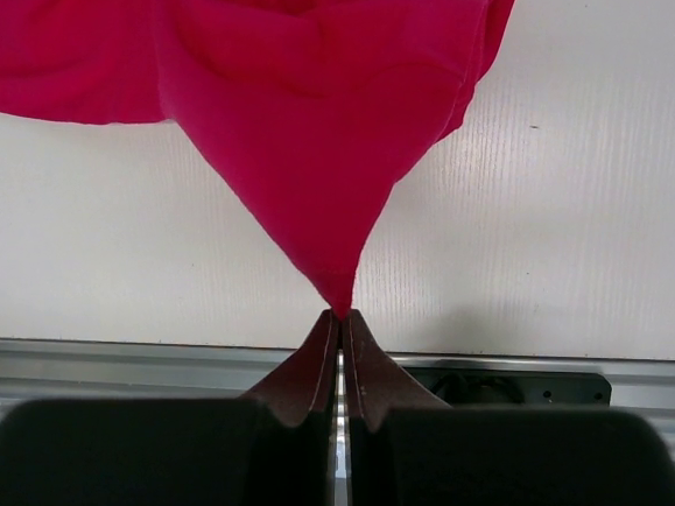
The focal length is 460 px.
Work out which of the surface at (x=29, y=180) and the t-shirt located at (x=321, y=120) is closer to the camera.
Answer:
The t-shirt located at (x=321, y=120) sits closer.
